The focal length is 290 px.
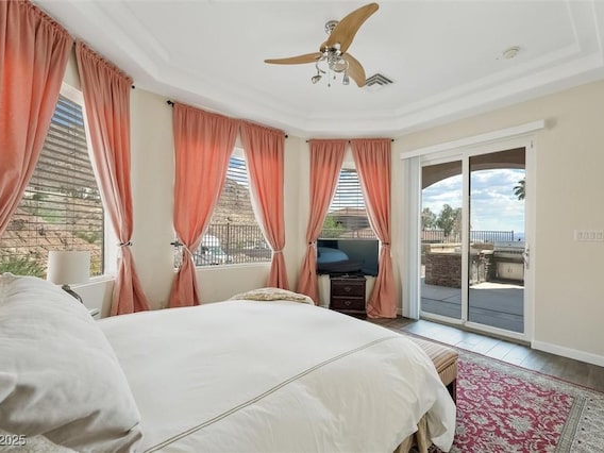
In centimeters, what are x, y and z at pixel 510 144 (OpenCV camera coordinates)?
(247, -97, 341)

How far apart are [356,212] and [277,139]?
1.67 m

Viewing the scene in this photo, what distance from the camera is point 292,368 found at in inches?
47.9

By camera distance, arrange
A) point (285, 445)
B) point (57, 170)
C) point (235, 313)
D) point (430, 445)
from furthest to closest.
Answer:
1. point (57, 170)
2. point (235, 313)
3. point (430, 445)
4. point (285, 445)

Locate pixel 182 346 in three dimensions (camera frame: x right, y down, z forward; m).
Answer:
(-0.58, 0.58, 1.43)

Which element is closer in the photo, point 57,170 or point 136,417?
point 136,417

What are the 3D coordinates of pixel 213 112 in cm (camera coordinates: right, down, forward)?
(-111, -143, 367)

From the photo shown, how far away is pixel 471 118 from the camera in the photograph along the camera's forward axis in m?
3.67

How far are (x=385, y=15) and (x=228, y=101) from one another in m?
1.96

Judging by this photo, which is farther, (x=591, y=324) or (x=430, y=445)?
(x=591, y=324)

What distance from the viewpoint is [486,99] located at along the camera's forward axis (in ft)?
10.8

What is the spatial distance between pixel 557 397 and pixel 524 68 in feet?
9.85

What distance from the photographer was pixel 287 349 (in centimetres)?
140

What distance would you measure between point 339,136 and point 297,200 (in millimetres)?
1178

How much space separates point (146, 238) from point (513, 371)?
3.79 meters

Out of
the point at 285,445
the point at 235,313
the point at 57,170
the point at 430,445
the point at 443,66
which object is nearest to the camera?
the point at 285,445

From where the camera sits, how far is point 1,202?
6.04 feet

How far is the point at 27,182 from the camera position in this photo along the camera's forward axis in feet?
6.43

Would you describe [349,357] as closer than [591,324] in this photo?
Yes

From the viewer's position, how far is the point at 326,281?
4.57 meters

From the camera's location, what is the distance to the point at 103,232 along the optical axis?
284 centimetres

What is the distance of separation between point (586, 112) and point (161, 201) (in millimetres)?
4486

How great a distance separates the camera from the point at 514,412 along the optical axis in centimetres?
201
